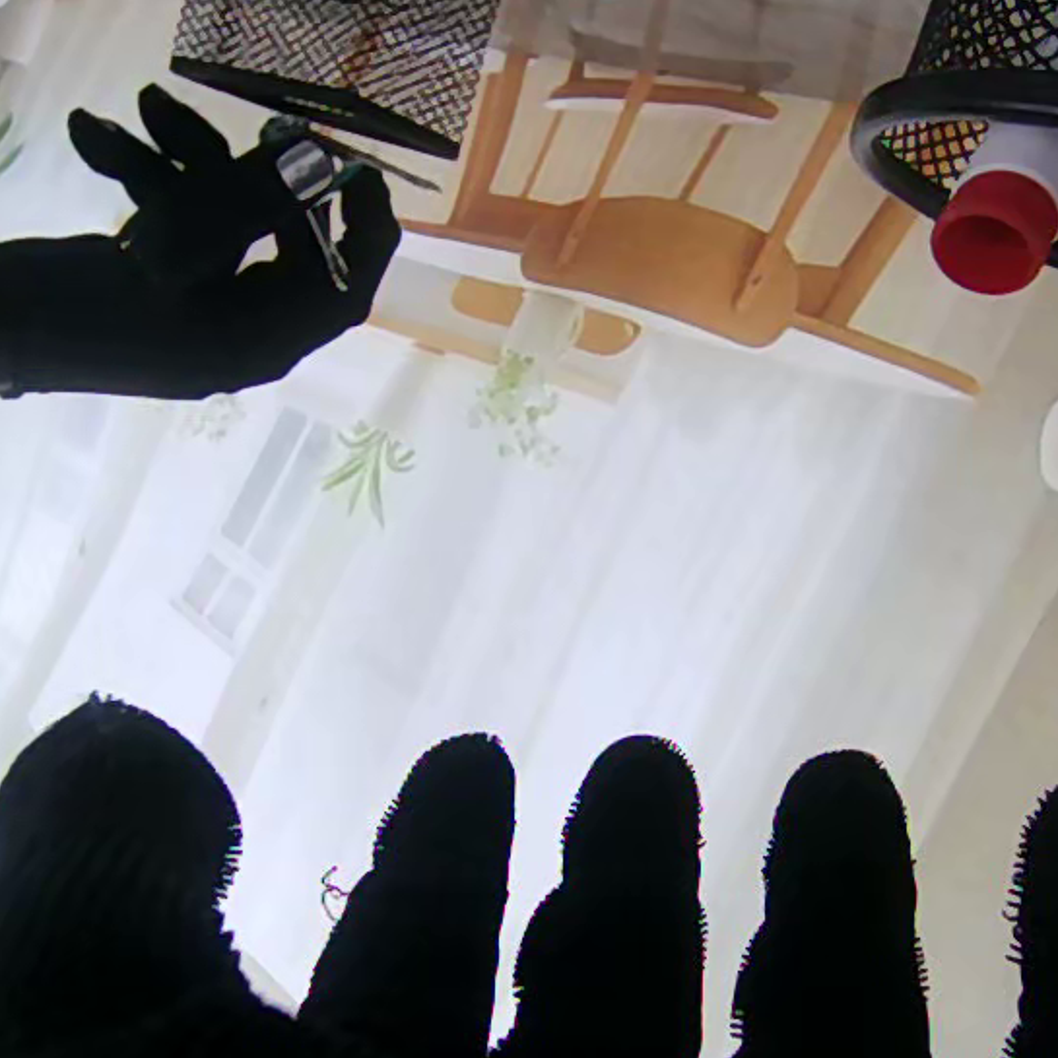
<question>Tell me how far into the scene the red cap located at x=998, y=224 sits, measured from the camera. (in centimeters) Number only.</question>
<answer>13.0</answer>
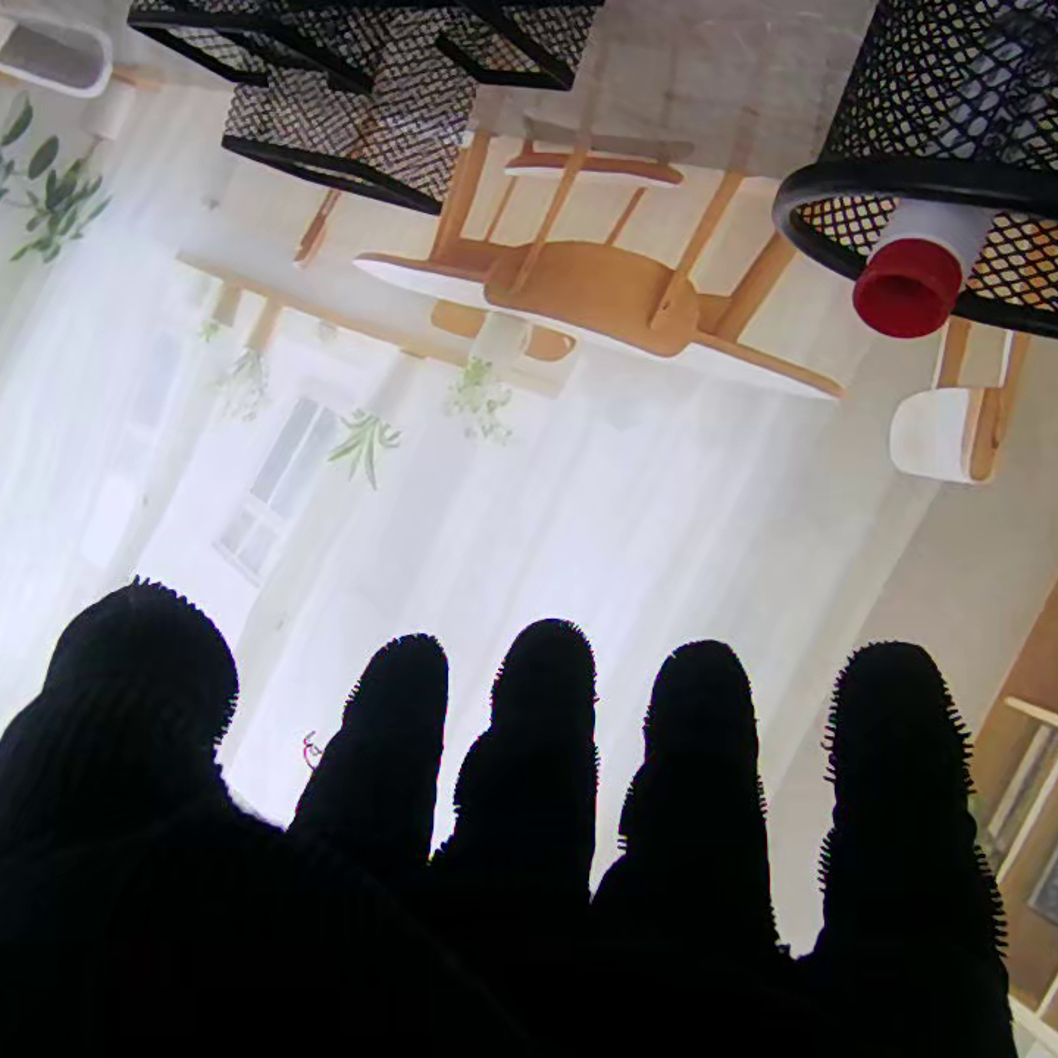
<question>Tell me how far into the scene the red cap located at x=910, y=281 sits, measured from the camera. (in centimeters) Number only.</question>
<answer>12.0</answer>
